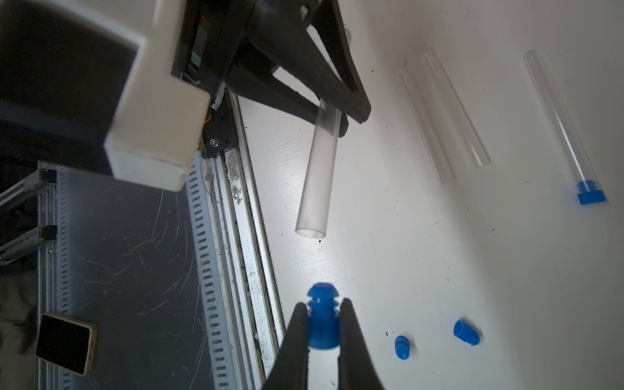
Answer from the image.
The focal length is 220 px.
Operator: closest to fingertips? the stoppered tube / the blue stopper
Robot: the blue stopper
